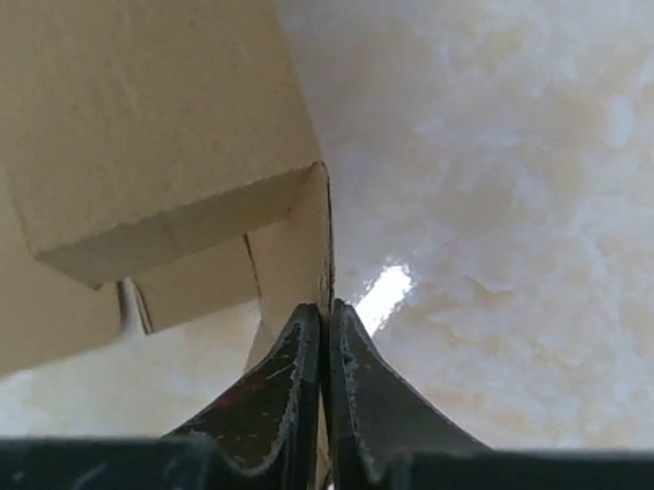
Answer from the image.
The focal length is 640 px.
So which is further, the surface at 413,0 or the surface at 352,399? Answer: the surface at 413,0
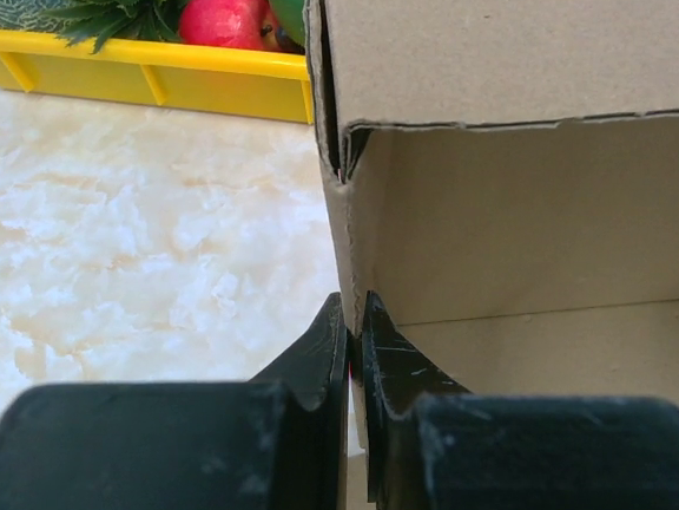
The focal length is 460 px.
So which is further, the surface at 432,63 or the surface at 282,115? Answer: the surface at 282,115
